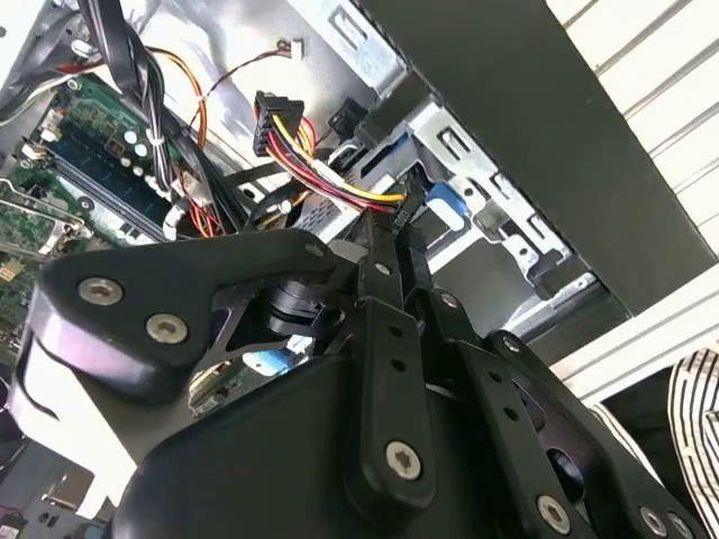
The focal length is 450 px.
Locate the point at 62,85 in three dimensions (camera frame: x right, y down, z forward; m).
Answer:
(-0.183, -0.113, 0.274)

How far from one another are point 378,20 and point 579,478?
0.399ft

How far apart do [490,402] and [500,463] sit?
0.045 feet

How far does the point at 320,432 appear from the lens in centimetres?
6.9

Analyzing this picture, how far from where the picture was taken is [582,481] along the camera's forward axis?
0.092 metres

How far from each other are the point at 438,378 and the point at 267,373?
12.5 cm

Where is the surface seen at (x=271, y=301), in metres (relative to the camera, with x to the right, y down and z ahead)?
(-0.021, 0.008, 0.108)

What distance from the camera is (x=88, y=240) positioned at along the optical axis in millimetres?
335

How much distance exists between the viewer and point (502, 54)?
0.124 metres

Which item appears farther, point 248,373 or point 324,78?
point 248,373

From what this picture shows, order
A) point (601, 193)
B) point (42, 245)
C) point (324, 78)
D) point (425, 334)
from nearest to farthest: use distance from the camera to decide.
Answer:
point (425, 334) < point (601, 193) < point (324, 78) < point (42, 245)

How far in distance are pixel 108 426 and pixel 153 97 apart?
20.6 centimetres

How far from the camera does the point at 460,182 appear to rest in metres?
0.159

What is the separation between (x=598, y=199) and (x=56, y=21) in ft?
0.766

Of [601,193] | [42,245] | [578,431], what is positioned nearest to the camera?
[578,431]

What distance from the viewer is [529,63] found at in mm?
125

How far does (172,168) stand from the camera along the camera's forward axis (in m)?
0.258

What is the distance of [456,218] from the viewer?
163 mm

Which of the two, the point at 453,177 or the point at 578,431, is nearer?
the point at 578,431

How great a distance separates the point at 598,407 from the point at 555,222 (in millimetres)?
651

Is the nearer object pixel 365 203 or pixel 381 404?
pixel 381 404

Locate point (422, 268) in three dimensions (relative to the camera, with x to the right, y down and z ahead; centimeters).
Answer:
(2.1, 0.0, 14.3)

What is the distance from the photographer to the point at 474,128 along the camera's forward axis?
13.4 cm
